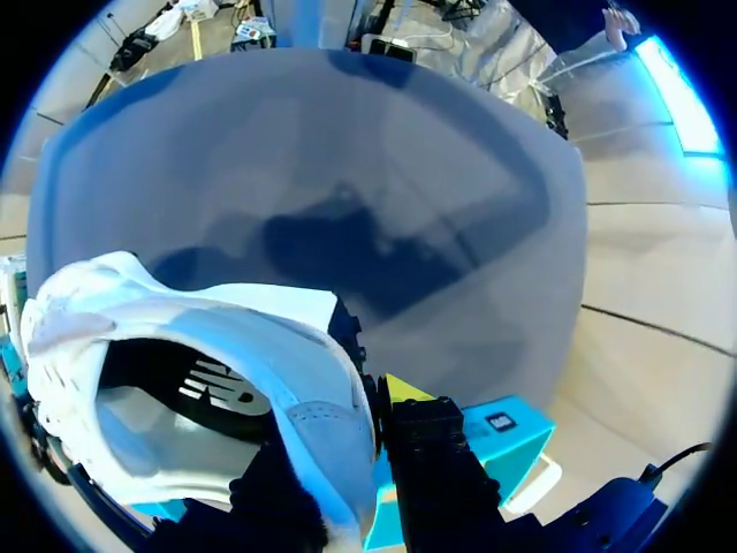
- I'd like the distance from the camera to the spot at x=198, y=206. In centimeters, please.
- about 27.3 cm
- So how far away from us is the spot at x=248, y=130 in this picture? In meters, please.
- about 0.272 m
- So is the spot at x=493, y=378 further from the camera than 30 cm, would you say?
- yes
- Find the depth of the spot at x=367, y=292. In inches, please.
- about 13.4 in
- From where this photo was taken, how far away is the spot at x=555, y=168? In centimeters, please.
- about 39.6 cm
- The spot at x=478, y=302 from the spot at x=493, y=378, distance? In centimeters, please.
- about 17.8 cm
